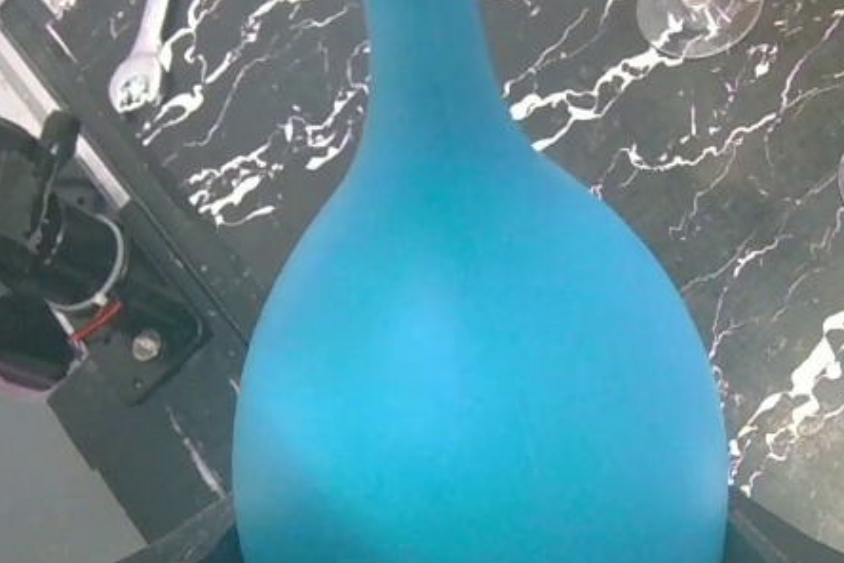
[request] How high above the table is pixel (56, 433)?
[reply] 0.0 centimeters
